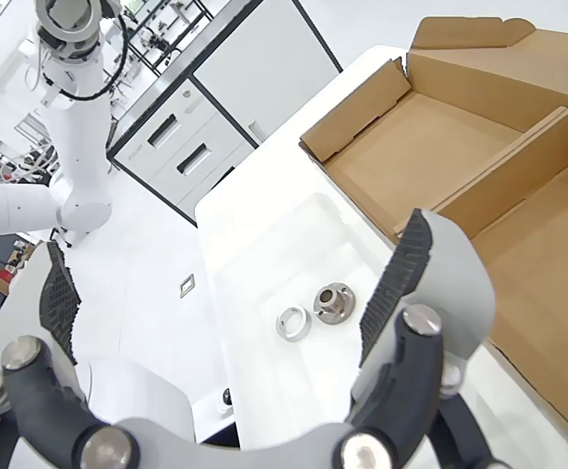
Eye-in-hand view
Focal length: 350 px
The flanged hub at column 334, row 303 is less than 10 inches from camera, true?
No.
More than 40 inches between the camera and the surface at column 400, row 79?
No.
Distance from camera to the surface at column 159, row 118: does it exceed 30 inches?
Yes.
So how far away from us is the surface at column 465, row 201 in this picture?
14.7 inches.
